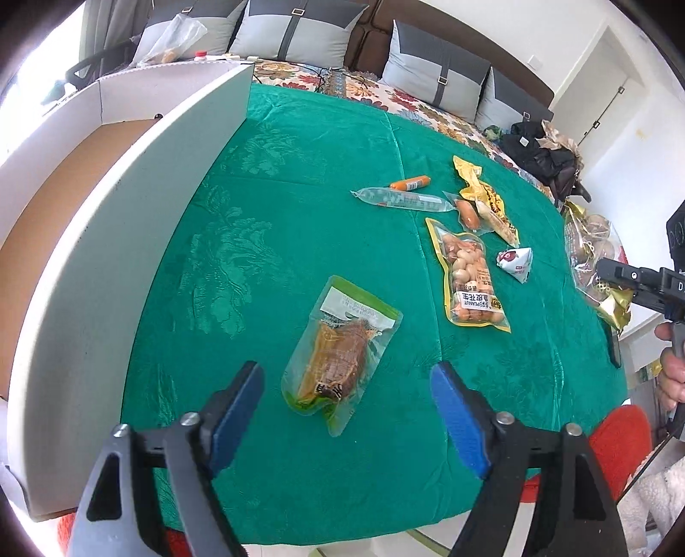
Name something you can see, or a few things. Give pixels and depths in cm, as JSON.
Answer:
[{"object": "yellow-bordered peanut packet", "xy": [469, 274], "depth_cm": 25.9}, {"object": "small white triangular sachet", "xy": [516, 264], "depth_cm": 31.2}, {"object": "round bench", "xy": [300, 180], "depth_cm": 28.8}]

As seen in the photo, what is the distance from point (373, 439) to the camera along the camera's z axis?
173mm

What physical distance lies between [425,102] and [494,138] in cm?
40.8

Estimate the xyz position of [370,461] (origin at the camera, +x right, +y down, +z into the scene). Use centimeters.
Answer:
(1.8, 12.2, 16.3)

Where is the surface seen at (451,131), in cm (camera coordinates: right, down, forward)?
(41.7, -64.3, 84.0)

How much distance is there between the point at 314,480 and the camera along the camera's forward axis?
0.478 ft

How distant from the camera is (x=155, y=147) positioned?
0.12 metres

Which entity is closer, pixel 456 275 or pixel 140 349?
pixel 140 349

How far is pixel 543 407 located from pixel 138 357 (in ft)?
1.36

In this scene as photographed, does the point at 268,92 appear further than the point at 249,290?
Yes

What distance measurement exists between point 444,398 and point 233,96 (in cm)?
36.6

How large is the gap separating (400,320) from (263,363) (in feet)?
0.41

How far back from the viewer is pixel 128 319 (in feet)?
0.46

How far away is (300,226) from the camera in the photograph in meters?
0.25

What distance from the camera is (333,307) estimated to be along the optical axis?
0.713ft

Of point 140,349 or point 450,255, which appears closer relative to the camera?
point 140,349

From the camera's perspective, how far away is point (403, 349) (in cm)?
21.8

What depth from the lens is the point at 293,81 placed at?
67.5 cm
